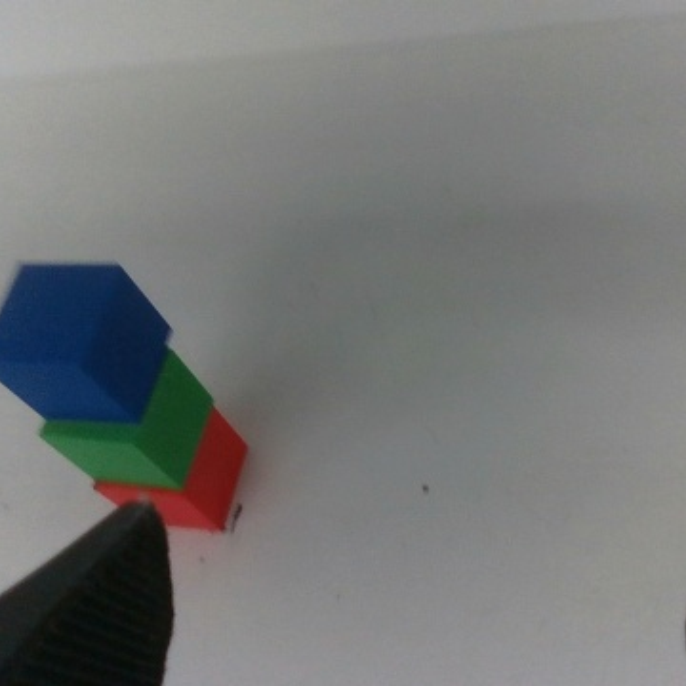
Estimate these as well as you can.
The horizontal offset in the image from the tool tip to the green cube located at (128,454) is 11.8 cm left.
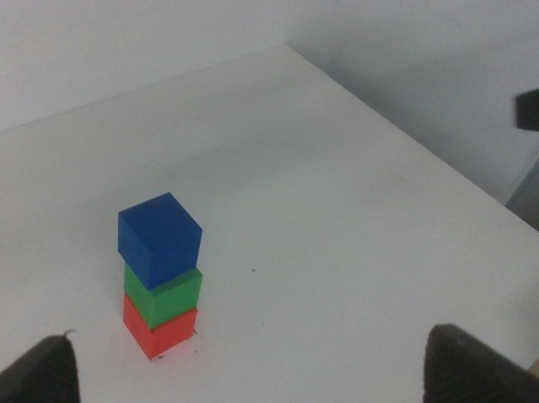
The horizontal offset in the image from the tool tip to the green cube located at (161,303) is 6.4 cm left.
